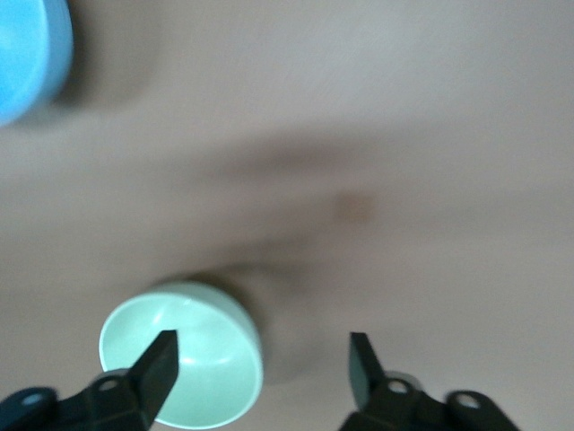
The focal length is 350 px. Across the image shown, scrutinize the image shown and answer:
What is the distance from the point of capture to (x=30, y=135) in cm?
28.0

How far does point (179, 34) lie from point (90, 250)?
0.656 feet

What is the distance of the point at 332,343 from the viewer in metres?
0.316

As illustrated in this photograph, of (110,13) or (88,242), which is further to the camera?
(88,242)

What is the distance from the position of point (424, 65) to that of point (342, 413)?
0.319 meters

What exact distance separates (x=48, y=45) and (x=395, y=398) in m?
0.264

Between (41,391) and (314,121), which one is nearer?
(41,391)

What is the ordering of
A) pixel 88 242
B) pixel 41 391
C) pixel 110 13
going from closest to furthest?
1. pixel 41 391
2. pixel 110 13
3. pixel 88 242

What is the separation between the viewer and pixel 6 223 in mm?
310

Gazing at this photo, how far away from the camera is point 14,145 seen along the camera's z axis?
28.5 cm

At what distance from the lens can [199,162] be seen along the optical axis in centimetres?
27.4

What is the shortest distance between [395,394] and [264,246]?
19.7 centimetres

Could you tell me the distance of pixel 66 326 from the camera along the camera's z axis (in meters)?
0.343

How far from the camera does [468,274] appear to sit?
0.919 ft

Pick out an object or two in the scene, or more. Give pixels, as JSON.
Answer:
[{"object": "green bowl", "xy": [183, 355]}]

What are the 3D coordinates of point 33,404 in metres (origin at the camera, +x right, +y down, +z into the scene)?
(-0.073, 0.053, 0.098)

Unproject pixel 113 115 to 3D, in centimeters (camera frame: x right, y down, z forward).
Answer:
(-13.7, -7.9, 26.8)

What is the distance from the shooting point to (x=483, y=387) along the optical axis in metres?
0.315
